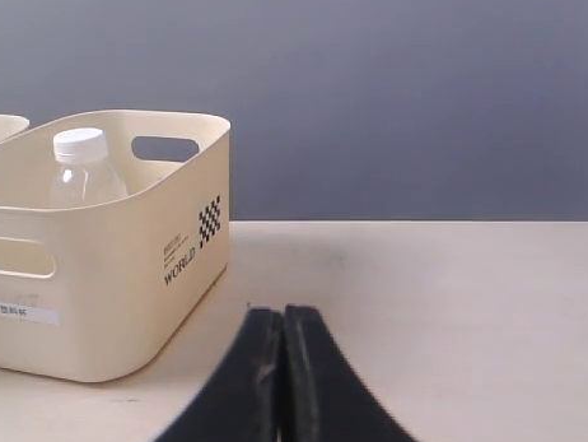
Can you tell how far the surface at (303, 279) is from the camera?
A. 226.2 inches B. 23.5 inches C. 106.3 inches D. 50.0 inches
B

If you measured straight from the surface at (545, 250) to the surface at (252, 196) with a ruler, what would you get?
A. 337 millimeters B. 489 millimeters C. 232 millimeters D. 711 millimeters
B

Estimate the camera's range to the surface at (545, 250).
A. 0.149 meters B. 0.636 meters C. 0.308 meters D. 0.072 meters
B

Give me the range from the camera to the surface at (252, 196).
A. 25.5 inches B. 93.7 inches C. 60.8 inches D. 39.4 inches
D

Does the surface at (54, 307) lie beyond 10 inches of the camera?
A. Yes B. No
A

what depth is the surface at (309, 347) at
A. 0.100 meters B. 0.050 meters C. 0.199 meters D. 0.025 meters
A

